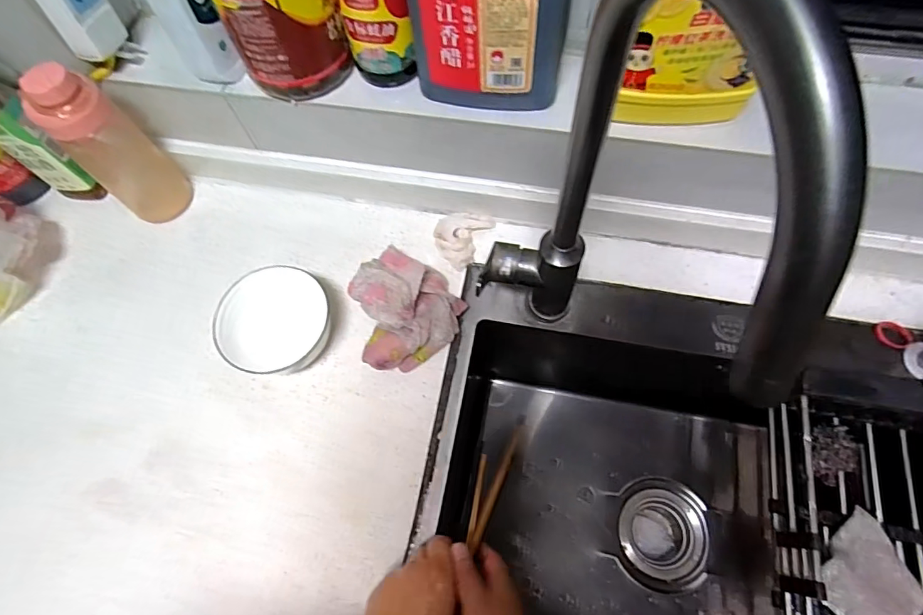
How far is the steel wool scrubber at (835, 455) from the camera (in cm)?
53.4
